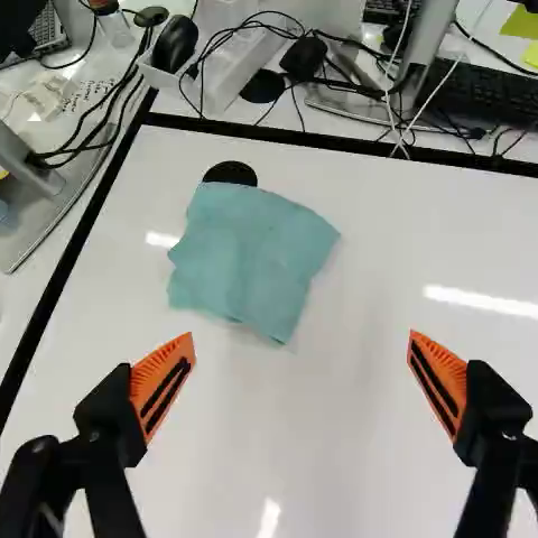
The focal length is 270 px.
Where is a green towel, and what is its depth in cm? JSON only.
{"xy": [251, 261], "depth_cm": 35.5}
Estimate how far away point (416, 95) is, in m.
0.43
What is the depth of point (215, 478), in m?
0.30
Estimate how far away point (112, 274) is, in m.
0.37
